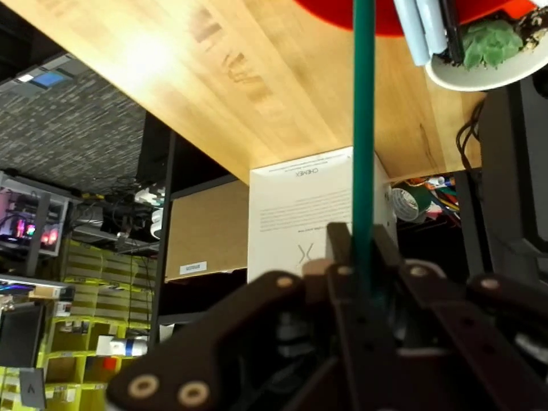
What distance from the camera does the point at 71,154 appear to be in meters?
2.760

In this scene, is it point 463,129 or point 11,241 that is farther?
point 11,241

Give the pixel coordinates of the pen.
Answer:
[432,27]

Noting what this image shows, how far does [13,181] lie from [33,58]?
185.4 centimetres

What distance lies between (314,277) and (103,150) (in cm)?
283.9

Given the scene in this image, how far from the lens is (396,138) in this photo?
1.530ft

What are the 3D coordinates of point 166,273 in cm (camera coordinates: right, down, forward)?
(-31.2, 19.8, 122.2)

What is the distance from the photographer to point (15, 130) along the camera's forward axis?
2.497 meters

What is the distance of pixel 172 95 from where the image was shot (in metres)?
0.401

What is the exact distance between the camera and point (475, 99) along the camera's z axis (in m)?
0.393

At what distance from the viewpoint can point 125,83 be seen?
38.5 cm

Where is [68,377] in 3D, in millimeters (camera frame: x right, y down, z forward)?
(-1510, 1269, 3121)

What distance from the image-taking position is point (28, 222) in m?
3.096

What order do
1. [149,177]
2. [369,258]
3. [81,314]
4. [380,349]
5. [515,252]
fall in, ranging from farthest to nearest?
[81,314], [149,177], [515,252], [369,258], [380,349]

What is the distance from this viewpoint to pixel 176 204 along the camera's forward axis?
1336 millimetres

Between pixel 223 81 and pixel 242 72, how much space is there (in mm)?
23

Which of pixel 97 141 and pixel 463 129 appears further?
pixel 97 141

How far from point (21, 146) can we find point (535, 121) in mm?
2993
